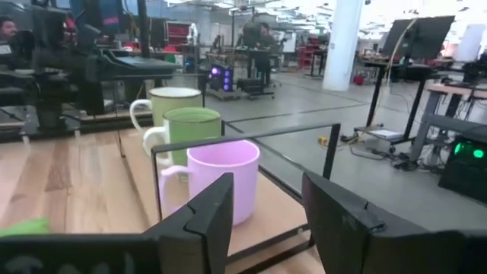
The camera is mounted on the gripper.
left or right from the gripper to the green mug near (x=192, y=124): Left
three-part TCP move to the green cloth near (x=34, y=227): Left by 28 centimetres / down by 16 centimetres / forward by 16 centimetres
the pink plastic mug near (x=211, y=154) sideways distance from gripper: Left by 5 centimetres
